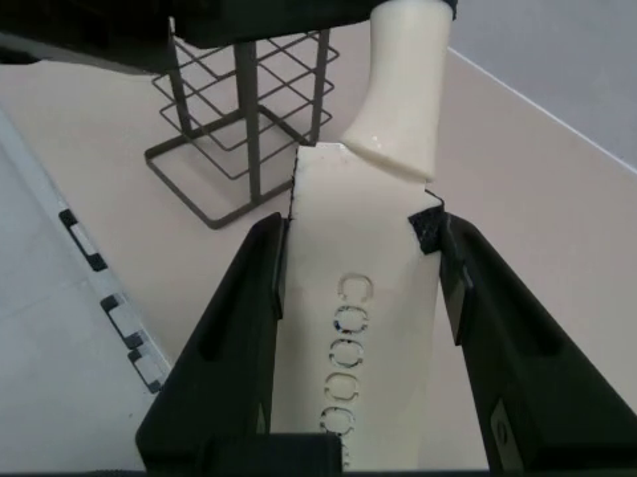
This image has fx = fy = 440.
the depth at the spot at pixel (x=609, y=362) in cm?
About 33 cm.
is the spot at pixel (x=544, y=85) further away than 140 cm from cam
Answer yes or no.
no
The spot at pixel (x=584, y=225) is how far from the camera in cm?
It's about 41 cm away.
Which one is more in the foreground, the spot at pixel (x=563, y=159) or the spot at pixel (x=424, y=221)?
the spot at pixel (x=424, y=221)
The spot at pixel (x=43, y=138) is how far from the camera in cm?
About 41 cm.
